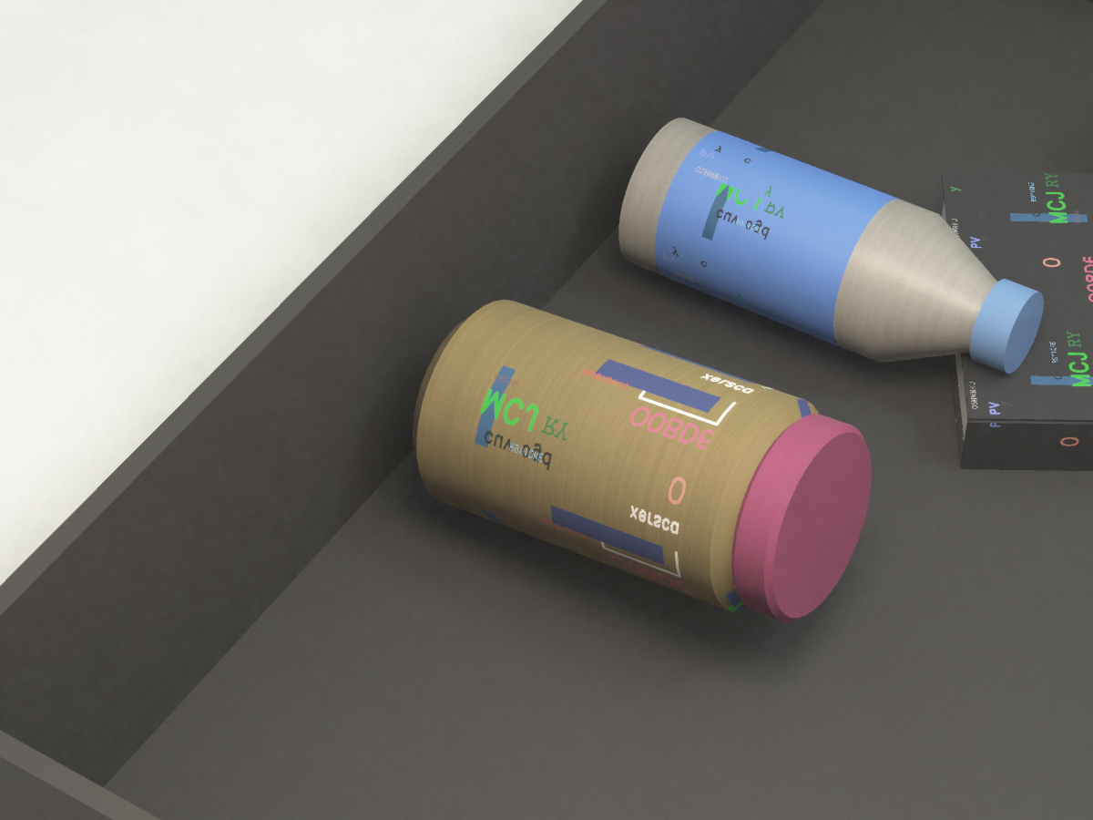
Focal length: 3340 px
The longest side of the jar at (642, 460) is approximately 15.0cm.
The width across the jar at (642, 460) works out to 7.0cm.
To grasp the bottle at (818, 252), the gripper must open about 5.5cm.
